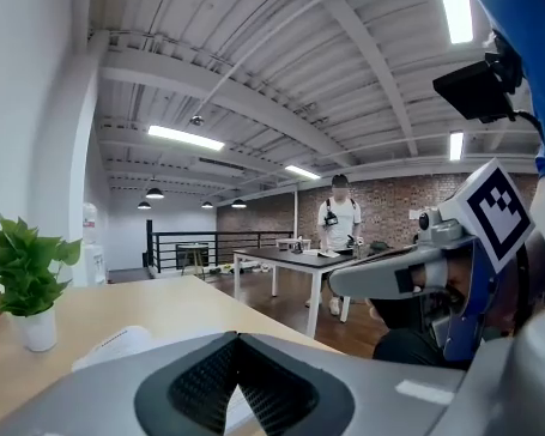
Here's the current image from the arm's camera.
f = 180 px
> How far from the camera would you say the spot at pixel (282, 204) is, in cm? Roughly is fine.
594 cm
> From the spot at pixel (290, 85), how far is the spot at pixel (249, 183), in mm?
3834 mm
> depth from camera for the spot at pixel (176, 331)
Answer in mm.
354 mm
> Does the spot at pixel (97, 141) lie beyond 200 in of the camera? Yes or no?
no
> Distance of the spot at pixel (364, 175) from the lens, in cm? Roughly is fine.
471 cm
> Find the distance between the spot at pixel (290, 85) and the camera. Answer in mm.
2342 mm
